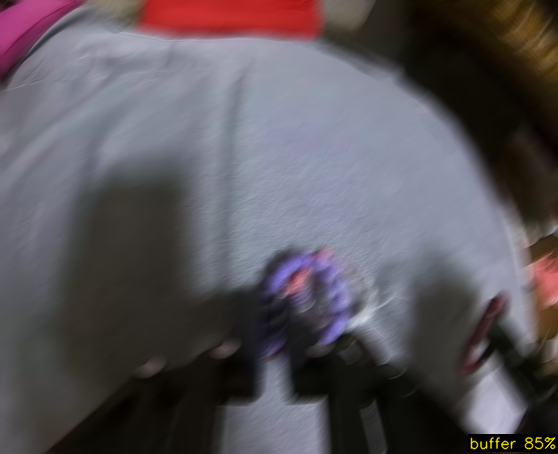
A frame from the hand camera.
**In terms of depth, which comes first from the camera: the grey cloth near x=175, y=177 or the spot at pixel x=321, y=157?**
The closer one is the grey cloth near x=175, y=177.

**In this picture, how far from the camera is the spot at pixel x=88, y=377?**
I'd say 8.5 cm.

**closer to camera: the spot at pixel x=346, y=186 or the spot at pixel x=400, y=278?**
The nearer one is the spot at pixel x=400, y=278.

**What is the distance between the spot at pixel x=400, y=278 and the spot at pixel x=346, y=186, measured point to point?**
I'd say 8.3 cm.

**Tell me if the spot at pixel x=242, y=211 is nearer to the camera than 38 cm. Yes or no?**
Yes

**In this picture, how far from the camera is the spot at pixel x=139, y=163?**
15.3 cm.

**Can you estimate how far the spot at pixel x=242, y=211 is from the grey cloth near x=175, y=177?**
Around 5.5 cm, point to point.

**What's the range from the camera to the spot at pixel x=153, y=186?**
It's roughly 14.8 cm from the lens.

